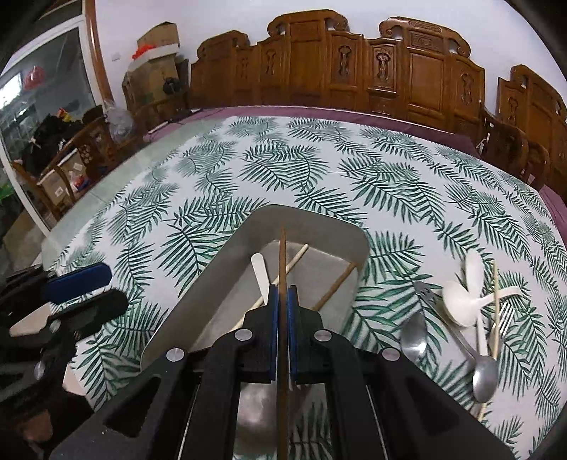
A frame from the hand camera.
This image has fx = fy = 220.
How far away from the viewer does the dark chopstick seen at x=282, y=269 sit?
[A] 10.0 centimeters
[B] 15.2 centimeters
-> B
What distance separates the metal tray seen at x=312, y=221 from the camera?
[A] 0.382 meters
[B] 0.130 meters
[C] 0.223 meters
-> C
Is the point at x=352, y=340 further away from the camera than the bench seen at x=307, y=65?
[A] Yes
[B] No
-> B
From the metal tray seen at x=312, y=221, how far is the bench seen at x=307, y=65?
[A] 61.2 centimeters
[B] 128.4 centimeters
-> B
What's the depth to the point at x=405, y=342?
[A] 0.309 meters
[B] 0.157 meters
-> B
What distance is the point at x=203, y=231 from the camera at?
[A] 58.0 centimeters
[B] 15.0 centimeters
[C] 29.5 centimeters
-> C
